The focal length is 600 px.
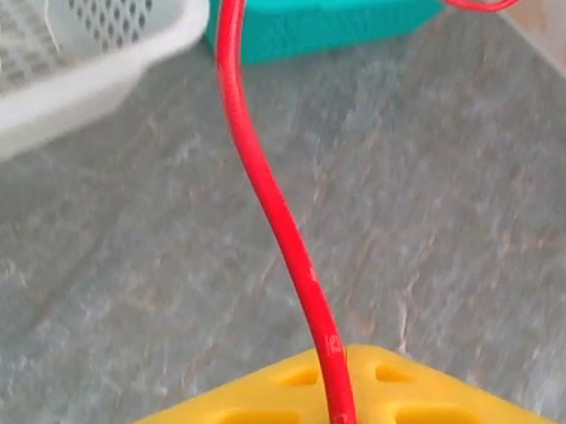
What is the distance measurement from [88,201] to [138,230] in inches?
1.34

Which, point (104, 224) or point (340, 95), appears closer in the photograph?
point (104, 224)

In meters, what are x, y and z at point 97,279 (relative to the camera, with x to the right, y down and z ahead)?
(-0.103, 0.037, 0.348)

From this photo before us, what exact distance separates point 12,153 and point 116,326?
117mm

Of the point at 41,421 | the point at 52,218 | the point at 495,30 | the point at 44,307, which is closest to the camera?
the point at 41,421

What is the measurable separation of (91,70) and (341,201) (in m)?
0.196

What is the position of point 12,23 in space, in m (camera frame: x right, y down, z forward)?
(-0.178, -0.125, 0.398)

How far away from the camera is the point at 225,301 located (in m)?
0.362

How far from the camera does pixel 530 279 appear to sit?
430 mm

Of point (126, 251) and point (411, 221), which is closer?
point (126, 251)

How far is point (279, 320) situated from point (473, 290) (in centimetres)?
14.3

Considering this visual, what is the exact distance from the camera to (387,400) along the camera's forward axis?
0.074 m

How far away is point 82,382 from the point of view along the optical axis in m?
0.323

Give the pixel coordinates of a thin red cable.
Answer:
(257, 171)

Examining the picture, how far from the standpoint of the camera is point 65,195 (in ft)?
1.194

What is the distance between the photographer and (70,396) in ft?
1.046

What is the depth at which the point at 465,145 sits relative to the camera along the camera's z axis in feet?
1.549

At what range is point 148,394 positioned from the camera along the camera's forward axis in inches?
12.93
